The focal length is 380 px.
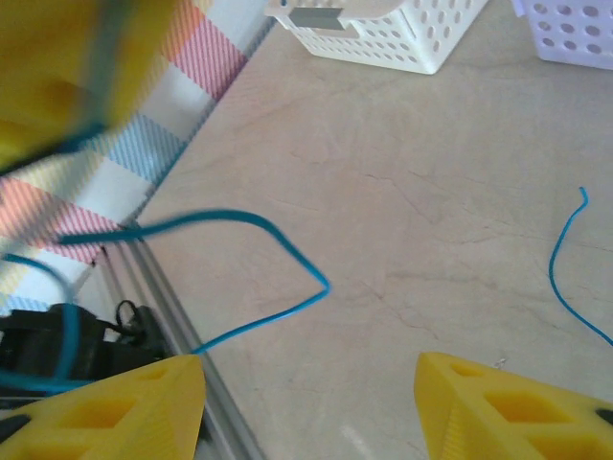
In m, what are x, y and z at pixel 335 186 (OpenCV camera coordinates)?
(0.032, -0.042, 0.355)

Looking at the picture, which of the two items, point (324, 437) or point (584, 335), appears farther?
point (324, 437)

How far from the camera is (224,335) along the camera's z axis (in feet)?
1.200

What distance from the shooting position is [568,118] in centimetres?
24.9

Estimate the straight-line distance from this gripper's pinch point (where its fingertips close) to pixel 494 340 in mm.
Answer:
176

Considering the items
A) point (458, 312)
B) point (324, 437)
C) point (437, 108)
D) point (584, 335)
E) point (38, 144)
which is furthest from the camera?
point (437, 108)

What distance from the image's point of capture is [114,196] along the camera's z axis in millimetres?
602

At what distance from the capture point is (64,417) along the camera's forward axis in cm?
6.5

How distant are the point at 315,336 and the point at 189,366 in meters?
0.225

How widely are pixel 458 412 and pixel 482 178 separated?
235 millimetres

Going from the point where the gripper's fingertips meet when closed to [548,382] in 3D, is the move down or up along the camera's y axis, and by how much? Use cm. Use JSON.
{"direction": "down", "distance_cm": 4.6}

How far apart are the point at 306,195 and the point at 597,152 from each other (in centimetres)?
23.0

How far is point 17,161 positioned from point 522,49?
1.127 feet

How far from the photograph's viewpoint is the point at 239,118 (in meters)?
0.519

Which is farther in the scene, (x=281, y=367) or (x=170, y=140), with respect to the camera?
(x=170, y=140)

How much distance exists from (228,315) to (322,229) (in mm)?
129

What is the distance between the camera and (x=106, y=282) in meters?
0.564

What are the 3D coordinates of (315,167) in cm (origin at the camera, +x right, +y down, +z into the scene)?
(1.4, -6.5, 38.4)

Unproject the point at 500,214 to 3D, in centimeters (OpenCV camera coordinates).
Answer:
(13.3, -1.2, 25.2)

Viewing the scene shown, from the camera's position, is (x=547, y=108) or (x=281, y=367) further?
(x=281, y=367)

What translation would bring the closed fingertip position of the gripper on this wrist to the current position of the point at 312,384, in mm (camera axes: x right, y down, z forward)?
(7, 82, 193)

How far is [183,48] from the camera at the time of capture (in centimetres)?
56.5

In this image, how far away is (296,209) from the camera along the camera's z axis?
375 millimetres

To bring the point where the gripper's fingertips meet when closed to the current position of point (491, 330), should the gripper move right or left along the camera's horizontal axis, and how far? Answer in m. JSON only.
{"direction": "right", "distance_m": 0.114}

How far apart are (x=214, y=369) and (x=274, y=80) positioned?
14.43 inches

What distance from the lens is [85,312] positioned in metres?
0.333

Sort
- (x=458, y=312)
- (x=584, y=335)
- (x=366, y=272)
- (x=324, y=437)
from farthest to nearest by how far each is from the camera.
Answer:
1. (x=366, y=272)
2. (x=324, y=437)
3. (x=458, y=312)
4. (x=584, y=335)
